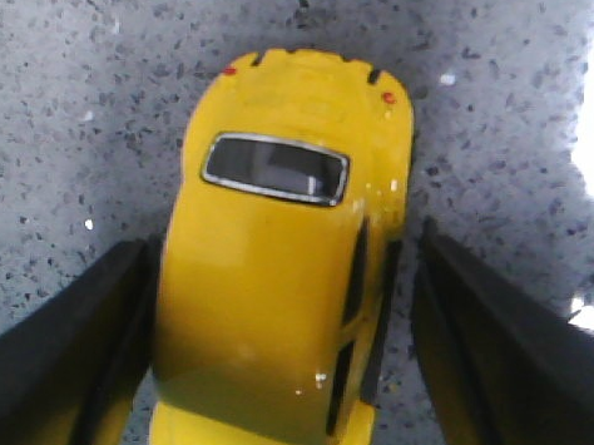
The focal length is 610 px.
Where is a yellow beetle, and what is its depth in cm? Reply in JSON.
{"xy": [291, 206], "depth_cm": 10.5}
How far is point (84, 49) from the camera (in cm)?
15.7
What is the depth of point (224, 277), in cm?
10.5
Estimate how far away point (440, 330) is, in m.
0.100
